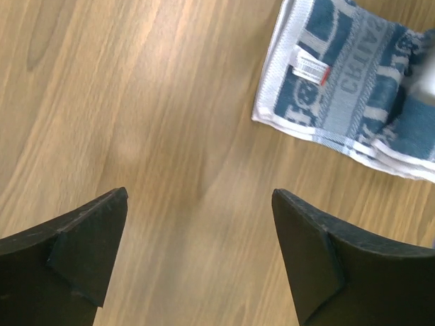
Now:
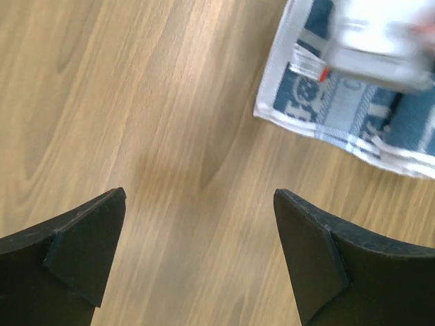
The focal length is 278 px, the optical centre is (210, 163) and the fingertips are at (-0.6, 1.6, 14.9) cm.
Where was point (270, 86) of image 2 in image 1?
[271, 90]
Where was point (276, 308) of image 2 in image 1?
[276, 315]
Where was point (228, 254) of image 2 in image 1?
[228, 263]
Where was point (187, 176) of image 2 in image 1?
[183, 184]
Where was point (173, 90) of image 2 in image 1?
[166, 92]
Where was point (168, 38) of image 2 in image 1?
[158, 33]
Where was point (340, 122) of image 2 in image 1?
[337, 125]
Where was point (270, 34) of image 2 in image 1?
[267, 33]
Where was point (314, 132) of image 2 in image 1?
[312, 135]
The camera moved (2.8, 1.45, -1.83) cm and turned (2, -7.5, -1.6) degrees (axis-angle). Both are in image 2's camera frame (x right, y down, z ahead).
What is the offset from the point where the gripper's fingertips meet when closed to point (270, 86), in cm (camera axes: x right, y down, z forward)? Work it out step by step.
In image 1: (271, 90)
Lens distortion: small
Corrected for the turn = (271, 90) rotated by (-2, 7.5, 1.6) degrees = (312, 100)
Parallax in x = 312 - 270 = 42 px
Pixels from centre = 312 - 210 = 102 px
Depth = (focal length · move right - pixels from centre · move ahead) / parallax = (278 · 2.8 - 102 · (-1.83)) / 42 = (778.4 - (-186.66)) / 42 = 965.06 / 42 = 23.0 cm
Right of the camera = (x - centre x) · depth / focal length = (270 - 210) · 23.0 / 278 = 5.0 cm
Down from the camera = (y - centre y) · depth / focal length = (86 - 163) · 23.0 / 278 = -6.4 cm
From the fingertips = (right, down, depth) - fingertips = (5.0, -6.4, 23.0) - (-0.6, 1.6, 14.9) = (5.6, -8.0, 8.1) cm
Between the fingers? no
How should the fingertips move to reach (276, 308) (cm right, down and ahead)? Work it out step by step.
In image 1: (276, 315)
Lens distortion: small
Corrected for the turn = (276, 315) rotated by (-2, 7.5, 1.6) degrees = (313, 337)
Parallax in x = 313 - 276 = 37 px
Pixels from centre = 313 - 210 = 103 px
Depth = (focal length · move right - pixels from centre · move ahead) / parallax = (278 · 2.8 - 103 · (-1.83)) / 37 = (778.4 - (-188.49)) / 37 = 966.89 / 37 = 26.1 cm
Right of the camera ≈ 6.3 cm
Down from the camera ≈ 13.8 cm
From the fingertips = (right, down, depth) - fingertips = (6.3, 13.8, 26.1) - (-0.6, 1.6, 14.9) = (6.9, 12.2, 11.2) cm
Between the fingers? no
